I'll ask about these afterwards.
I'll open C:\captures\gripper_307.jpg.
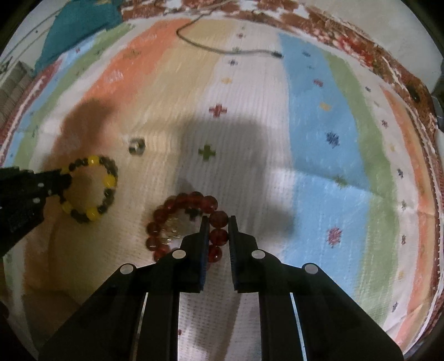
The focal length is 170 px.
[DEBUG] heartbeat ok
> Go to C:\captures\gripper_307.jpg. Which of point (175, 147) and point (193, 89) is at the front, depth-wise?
point (175, 147)
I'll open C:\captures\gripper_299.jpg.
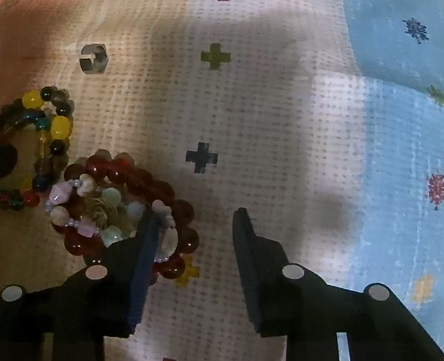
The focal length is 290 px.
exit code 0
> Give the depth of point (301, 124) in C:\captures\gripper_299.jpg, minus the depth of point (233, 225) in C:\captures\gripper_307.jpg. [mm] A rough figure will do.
34
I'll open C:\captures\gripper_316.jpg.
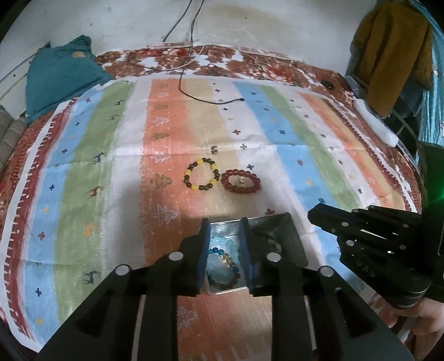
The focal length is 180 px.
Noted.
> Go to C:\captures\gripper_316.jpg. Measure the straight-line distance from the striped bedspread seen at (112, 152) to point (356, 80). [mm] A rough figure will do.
1569
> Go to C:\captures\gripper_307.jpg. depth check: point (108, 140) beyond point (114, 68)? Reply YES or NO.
NO.
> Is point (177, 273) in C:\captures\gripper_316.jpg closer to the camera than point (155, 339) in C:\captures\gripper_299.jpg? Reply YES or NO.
YES.
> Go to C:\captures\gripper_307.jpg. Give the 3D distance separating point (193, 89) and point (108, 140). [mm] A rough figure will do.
120
